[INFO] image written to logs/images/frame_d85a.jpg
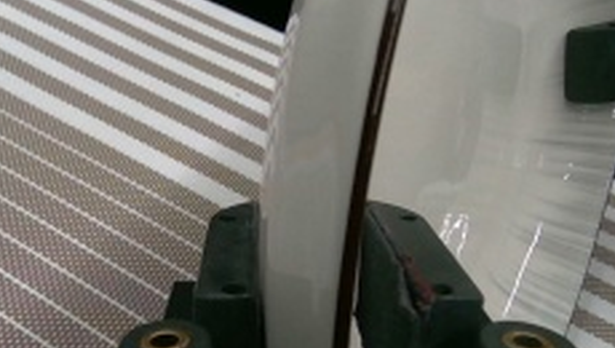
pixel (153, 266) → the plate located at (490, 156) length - 12.6cm
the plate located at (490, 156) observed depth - 20.0cm
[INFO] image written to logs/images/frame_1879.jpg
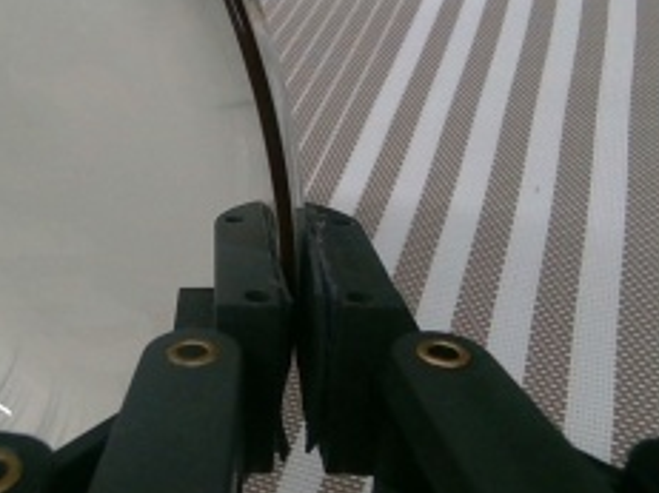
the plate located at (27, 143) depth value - 15.2cm
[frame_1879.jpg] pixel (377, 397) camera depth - 7.8cm
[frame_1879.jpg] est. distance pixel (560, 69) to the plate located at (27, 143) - 23.1cm
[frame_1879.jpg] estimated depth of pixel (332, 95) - 30.7cm
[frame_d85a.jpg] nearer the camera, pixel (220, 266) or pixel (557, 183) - pixel (220, 266)
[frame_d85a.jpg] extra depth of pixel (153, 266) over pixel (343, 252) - 14.4cm
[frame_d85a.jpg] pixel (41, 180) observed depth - 23.1cm
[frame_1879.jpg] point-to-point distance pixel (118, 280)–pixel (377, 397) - 9.5cm
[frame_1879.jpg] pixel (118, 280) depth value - 15.2cm
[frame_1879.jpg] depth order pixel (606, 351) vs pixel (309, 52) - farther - pixel (309, 52)
